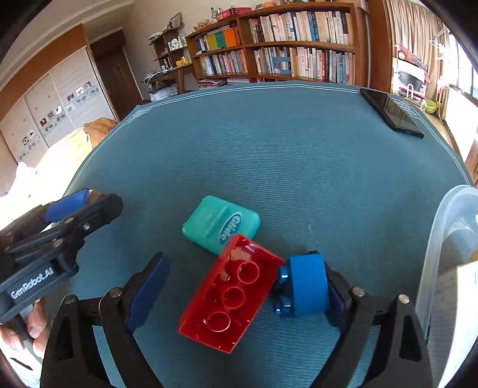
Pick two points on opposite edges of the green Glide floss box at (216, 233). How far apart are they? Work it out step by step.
True size ≈ 3.9 cm
Edges: (207, 250), (233, 203)
Size in the image = √((233 - 207)² + (250 - 203)²) = 54 px
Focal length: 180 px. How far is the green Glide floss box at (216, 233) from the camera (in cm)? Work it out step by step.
Depth = focal length · true size / size in the image = 180 · 3.9 / 54 = 13.0 cm
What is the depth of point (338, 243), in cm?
11.2
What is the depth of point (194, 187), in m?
0.177
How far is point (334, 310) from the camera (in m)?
0.066
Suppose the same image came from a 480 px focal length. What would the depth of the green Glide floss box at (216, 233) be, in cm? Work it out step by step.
Depth = focal length · true size / size in the image = 480 · 3.9 / 54 = 34.7 cm
